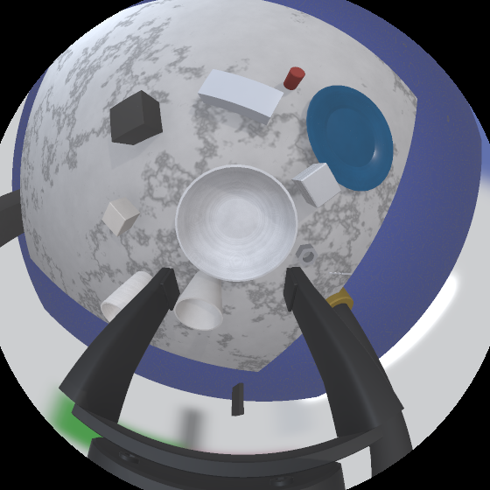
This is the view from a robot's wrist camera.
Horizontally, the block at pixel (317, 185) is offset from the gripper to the right.
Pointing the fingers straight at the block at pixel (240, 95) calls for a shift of 0.006 meters right and 0.178 meters up.
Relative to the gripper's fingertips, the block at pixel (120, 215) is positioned 0.177 meters left, 0.028 meters up and 0.112 meters forward.
